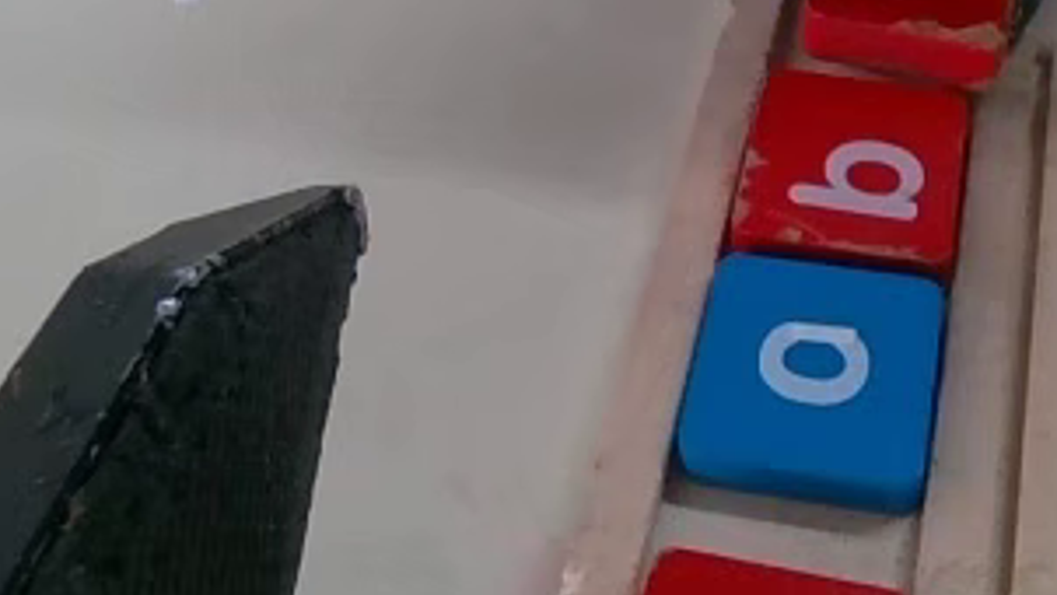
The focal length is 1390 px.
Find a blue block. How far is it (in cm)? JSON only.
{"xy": [810, 393], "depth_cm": 17.7}
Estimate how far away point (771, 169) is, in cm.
20.1
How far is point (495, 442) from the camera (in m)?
0.175
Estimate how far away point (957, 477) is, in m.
0.172
